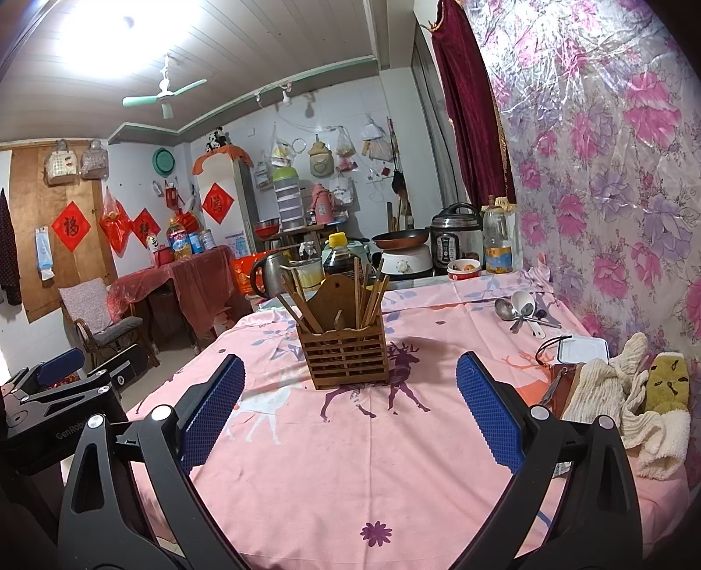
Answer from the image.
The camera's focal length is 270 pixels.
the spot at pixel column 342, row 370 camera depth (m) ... 0.5
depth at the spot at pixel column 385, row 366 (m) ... 0.5
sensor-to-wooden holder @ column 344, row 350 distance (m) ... 0.5
